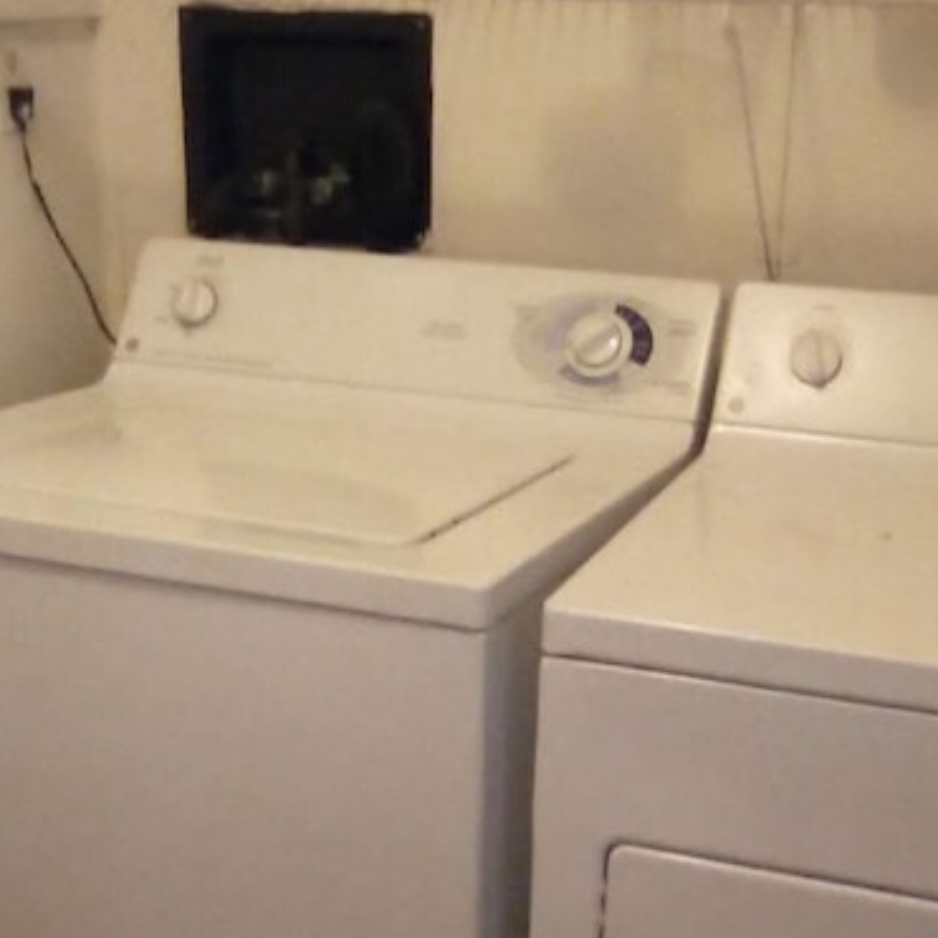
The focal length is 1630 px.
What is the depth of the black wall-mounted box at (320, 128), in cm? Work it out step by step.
Edges: (182, 128), (433, 128)
True size ≈ 30.3 cm
Size in the image = 433 − 182 = 251 px
Distance = focal length × true size / size in the image = 1630 × 30.3 / 251 = 196.8 cm
